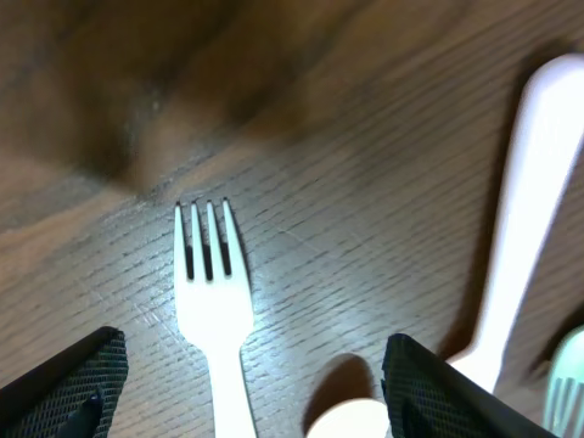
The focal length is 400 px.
### What is the depth value of the white plastic fork at (213, 298)?
1: 0.237 m 2: 0.140 m 3: 0.082 m 4: 0.049 m
2

### Report the point-to-point distance between the white plastic fork at (213, 298) and point (49, 220).
1: 0.061 m 2: 0.034 m
1

### How far does the camera sit from the white plastic utensil handle at (529, 219)?
1: 0.034 m 2: 0.146 m 3: 0.016 m 4: 0.070 m
2

